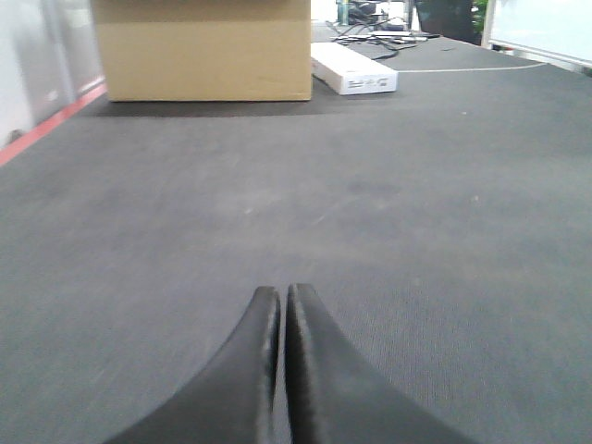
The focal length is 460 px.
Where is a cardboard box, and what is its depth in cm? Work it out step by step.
Position in the image: (203, 56)
Edges: (99, 50), (310, 50)
Size in the image = 310 - 99 = 211 px
True size ≈ 44.7 cm
Depth = focal length * true size / size in the image = 460 * 44.7 / 211 = 97.5 cm
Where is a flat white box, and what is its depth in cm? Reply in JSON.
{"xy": [357, 71], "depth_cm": 109.7}
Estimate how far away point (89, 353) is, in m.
0.334
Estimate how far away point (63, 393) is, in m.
0.303
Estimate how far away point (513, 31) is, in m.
1.645
